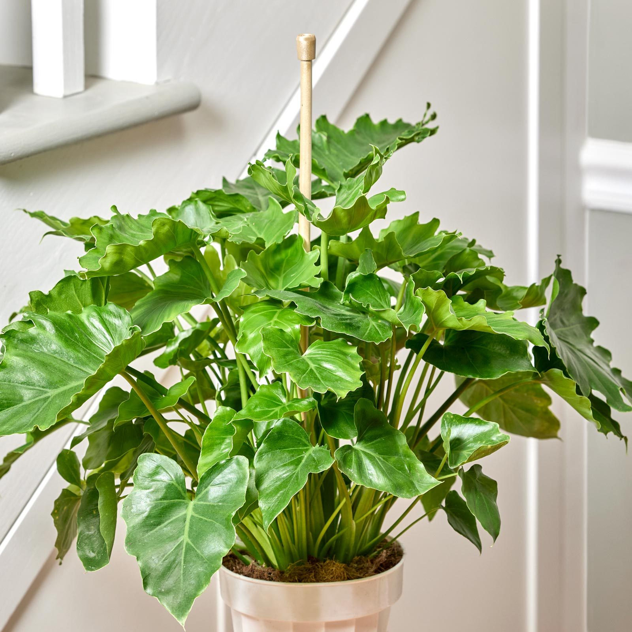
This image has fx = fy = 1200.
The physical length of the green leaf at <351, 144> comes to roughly 0.22 metres.
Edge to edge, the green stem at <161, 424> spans 0.01 metres.
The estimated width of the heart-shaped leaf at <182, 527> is 0.14 metres.
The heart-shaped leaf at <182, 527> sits 1.18 metres from the camera.
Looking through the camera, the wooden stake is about 1.35 metres away.
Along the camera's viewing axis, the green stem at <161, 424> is 1.30 metres out.
